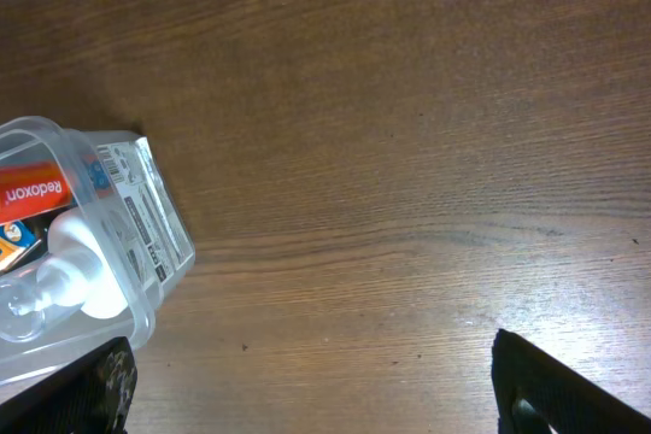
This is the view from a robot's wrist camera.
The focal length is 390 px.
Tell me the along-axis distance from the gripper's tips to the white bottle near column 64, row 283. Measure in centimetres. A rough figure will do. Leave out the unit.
8

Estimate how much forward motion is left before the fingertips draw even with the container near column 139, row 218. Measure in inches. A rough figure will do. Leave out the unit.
6

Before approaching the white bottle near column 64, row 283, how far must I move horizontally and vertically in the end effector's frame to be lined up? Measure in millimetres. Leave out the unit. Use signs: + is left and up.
[110, -34]

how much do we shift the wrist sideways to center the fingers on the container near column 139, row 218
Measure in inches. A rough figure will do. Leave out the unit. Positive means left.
4

